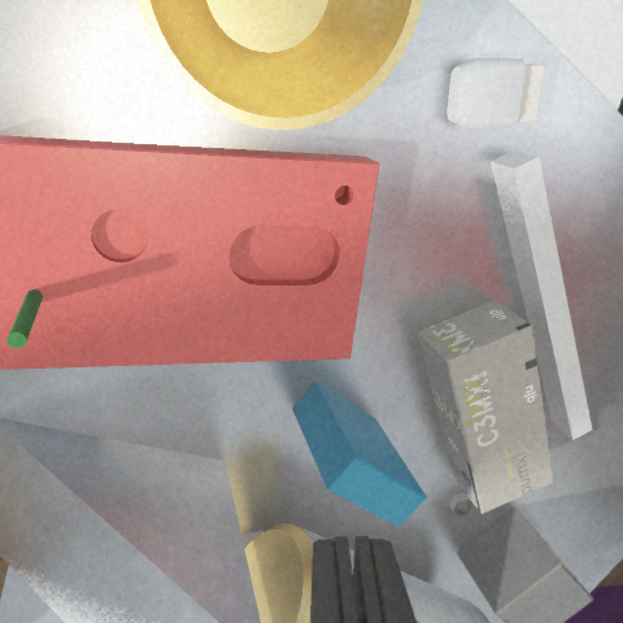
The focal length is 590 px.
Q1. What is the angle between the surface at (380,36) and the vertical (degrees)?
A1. 33 deg

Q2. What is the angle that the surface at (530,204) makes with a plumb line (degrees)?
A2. 90 deg

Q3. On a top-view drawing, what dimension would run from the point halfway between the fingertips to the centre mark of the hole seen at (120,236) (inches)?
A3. 1.6 inches

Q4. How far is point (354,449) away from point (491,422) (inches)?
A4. 2.8 inches

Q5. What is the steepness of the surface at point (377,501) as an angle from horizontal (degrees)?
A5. 0 deg

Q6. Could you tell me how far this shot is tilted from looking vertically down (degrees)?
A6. 29 deg

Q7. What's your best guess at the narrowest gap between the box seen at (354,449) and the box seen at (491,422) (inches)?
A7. 1.1 inches

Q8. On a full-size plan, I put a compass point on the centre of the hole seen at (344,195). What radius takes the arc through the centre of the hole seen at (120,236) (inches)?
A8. 3.0 inches

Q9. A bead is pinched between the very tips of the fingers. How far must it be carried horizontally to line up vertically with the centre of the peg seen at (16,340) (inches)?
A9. 2.6 inches

